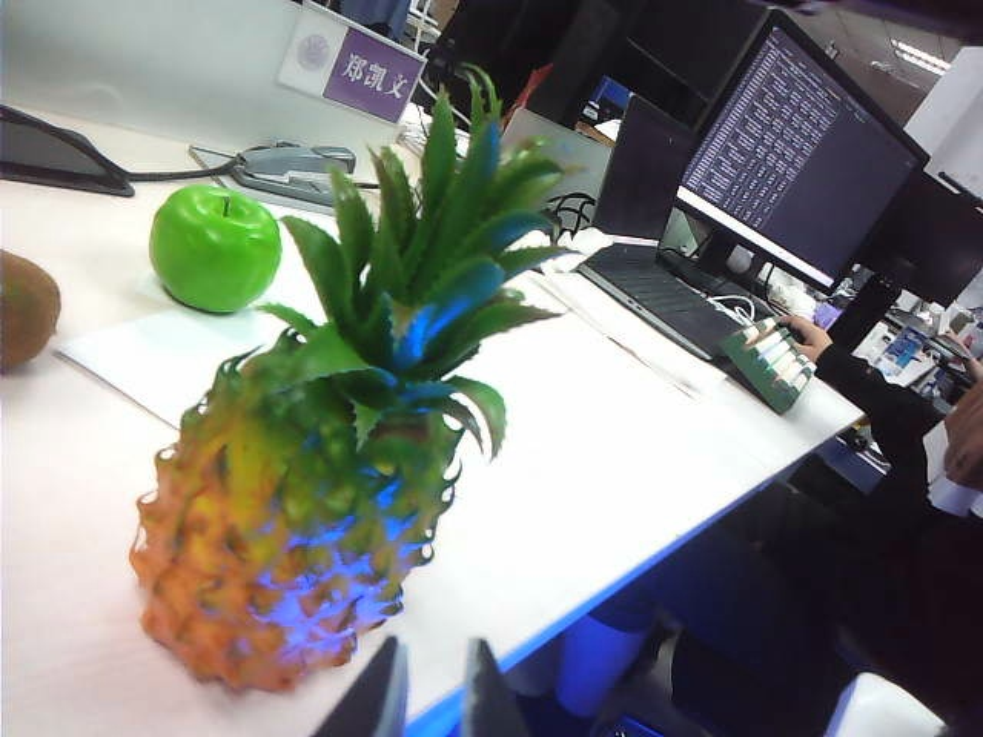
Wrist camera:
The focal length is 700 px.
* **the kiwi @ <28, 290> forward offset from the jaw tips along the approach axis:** 0.230 m
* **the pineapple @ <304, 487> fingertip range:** 0.129 m
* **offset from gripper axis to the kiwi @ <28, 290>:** left 0.210 m, then down 0.044 m
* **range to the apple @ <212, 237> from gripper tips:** 0.389 m
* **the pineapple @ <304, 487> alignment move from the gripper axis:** left 0.053 m, then down 0.055 m
